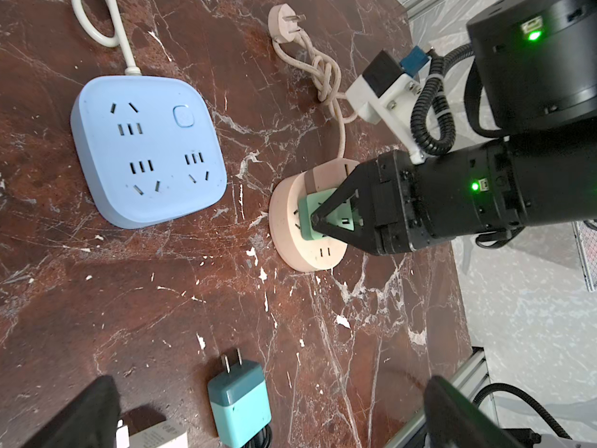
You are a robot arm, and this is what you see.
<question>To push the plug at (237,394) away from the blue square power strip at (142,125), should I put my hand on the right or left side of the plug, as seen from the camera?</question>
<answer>Left</answer>
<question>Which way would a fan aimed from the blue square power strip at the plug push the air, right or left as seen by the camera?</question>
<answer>Right</answer>
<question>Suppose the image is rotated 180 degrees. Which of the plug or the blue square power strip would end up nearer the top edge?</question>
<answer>The plug</answer>
